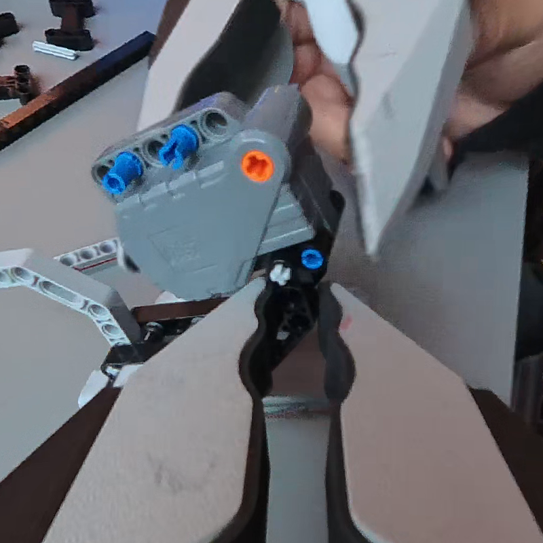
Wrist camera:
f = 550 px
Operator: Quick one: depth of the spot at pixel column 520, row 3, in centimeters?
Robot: ~19.6 cm
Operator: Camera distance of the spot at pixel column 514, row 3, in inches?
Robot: ~7.6 in
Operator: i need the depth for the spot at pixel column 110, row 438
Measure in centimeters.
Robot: ~8.4 cm
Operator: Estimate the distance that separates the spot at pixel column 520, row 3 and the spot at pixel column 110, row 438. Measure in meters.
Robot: ~0.196 m
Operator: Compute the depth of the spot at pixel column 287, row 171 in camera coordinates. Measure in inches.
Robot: ~4.4 in
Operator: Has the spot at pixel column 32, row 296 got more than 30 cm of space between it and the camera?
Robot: No
